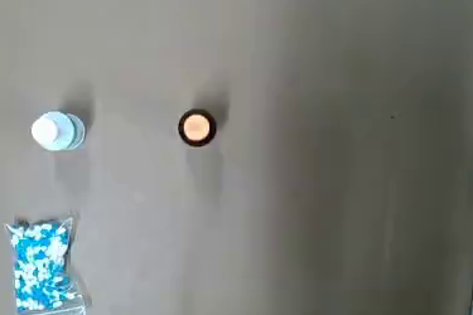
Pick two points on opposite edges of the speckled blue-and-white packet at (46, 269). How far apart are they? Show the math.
Actual size ≈ 12.5 cm
Edges: (40, 223), (52, 314)
Size in the image = √((52 − 40)² + (314 − 223)²) = 92 px
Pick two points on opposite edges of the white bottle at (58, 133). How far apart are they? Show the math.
Actual size ≈ 4.5 cm
Edges: (58, 111), (58, 150)
Size in the image = 150 − 111 = 39 px
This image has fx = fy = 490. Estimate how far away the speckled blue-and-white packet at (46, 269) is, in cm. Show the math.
Depth = focal length × actual size ÷ size in the image = 490 × 12.5 ÷ 92 = 66.6 cm
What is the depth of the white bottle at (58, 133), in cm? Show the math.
Depth = focal length × actual size ÷ size in the image = 490 × 4.5 ÷ 39 = 56.5 cm
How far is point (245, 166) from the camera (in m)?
0.644
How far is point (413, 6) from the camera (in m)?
0.627
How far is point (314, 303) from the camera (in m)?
0.657
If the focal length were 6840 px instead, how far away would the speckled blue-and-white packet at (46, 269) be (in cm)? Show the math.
Depth = focal length × actual size ÷ size in the image = 6840 × 12.5 ÷ 92 = 929.3 cm
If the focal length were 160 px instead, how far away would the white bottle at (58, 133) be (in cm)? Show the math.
Depth = focal length × actual size ÷ size in the image = 160 × 4.5 ÷ 39 = 18.5 cm
